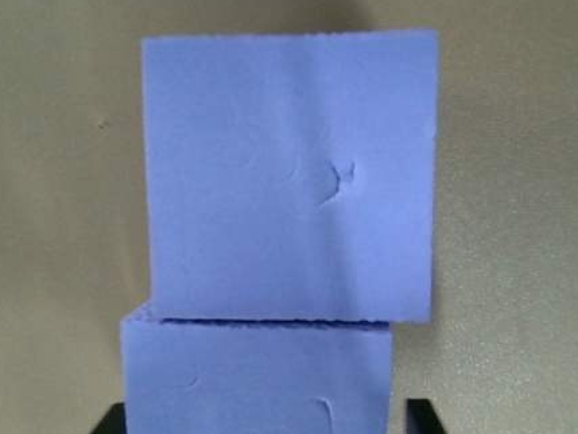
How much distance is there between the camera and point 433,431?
12.8 centimetres

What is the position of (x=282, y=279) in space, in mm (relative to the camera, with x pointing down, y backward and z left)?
(13, -111, 1)

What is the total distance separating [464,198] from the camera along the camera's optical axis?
164 mm

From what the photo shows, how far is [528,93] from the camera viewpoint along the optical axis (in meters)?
0.158

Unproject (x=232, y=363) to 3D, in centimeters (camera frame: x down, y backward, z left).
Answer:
(3.2, -11.4, 1.2)

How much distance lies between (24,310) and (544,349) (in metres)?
0.177

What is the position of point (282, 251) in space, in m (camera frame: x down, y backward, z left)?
(0.007, -0.110, 0.001)

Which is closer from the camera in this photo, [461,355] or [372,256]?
[372,256]

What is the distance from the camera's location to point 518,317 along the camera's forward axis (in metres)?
0.168

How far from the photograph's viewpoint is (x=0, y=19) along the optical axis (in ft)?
0.558

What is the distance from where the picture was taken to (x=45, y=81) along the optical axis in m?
0.172

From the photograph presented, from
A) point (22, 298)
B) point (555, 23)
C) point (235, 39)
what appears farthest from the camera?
point (22, 298)

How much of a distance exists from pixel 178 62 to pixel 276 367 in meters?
0.067

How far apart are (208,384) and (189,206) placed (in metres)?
0.040

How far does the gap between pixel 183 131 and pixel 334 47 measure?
0.035 metres

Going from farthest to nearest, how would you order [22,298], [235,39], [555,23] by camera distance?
[22,298], [555,23], [235,39]

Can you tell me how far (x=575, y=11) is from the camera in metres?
0.154

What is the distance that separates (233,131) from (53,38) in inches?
3.83

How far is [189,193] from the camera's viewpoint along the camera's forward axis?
4.36 inches

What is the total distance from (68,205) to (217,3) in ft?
0.270

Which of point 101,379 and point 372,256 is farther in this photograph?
point 101,379

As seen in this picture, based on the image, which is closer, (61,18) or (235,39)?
(235,39)

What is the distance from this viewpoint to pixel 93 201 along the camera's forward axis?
176 millimetres
